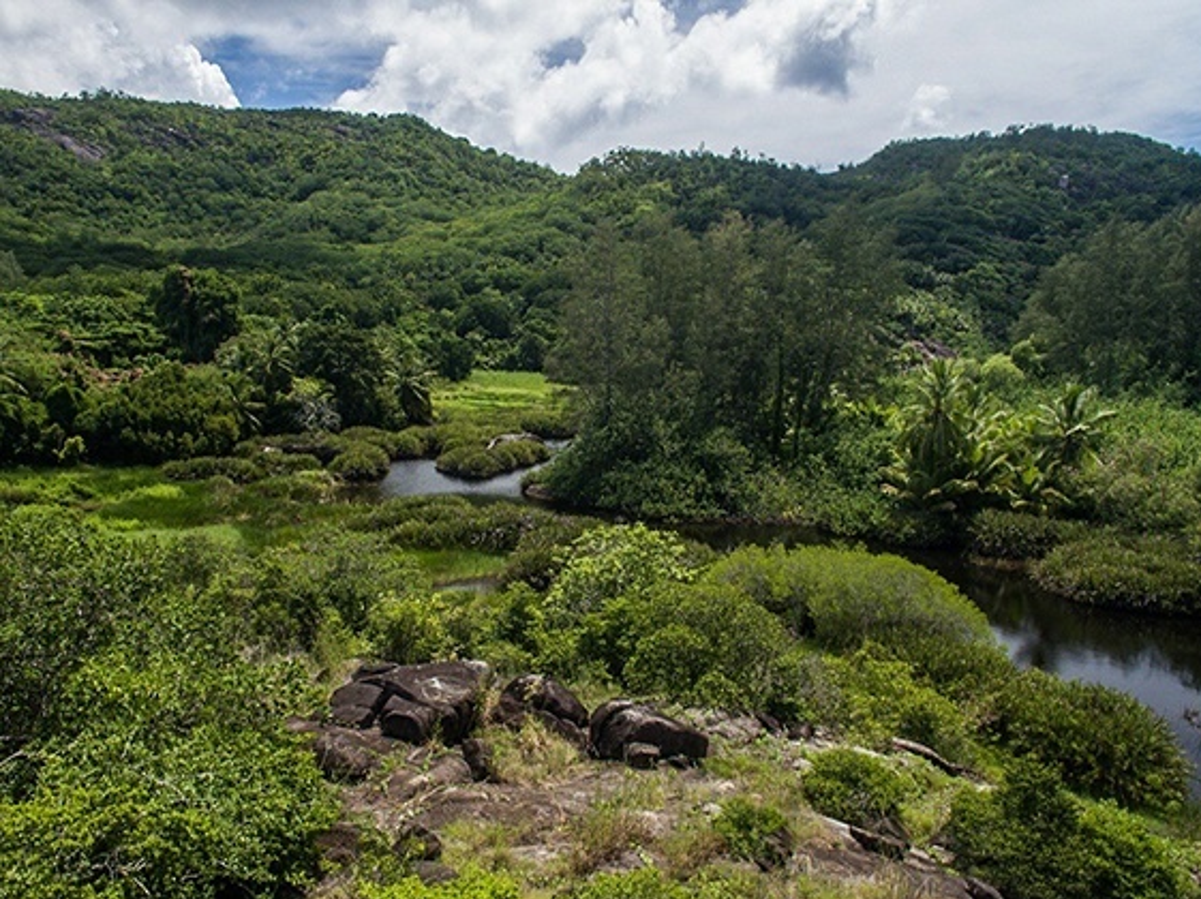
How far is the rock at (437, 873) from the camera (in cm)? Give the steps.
Opposite edges: (415, 872), (456, 872)
Physical span ≈ 36.4 cm
Span in pixels = 456 − 415 = 41 px
Focal length ≈ 840 px
Depth = focal length × physical span ÷ span in pixels = 840 × 36.4 ÷ 41 = 745.8 cm
